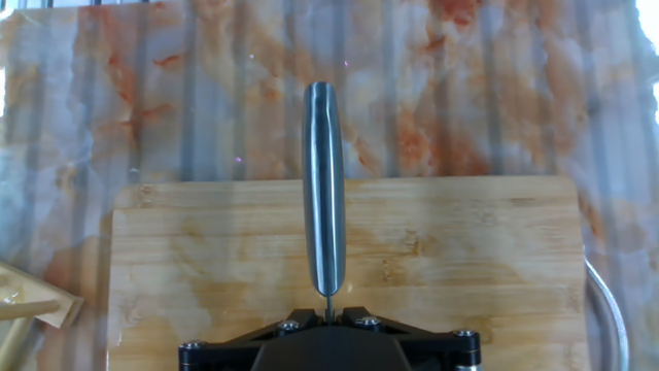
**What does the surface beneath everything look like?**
It is a glossy, marbled surface in pale grey and white with orange-brown patches.

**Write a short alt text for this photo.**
A black gripper holds a utensil with a shiny metal handle above a wooden board on a marbled surface.

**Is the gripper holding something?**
Yes, it is.

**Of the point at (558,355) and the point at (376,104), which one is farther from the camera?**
The point at (376,104).

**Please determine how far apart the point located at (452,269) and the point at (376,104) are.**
0.138 m.

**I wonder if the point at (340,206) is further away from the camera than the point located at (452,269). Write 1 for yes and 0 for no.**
0

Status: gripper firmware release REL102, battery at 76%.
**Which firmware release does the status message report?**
The status message reports firmware release REL102.

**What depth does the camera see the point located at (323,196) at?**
0.160 m.

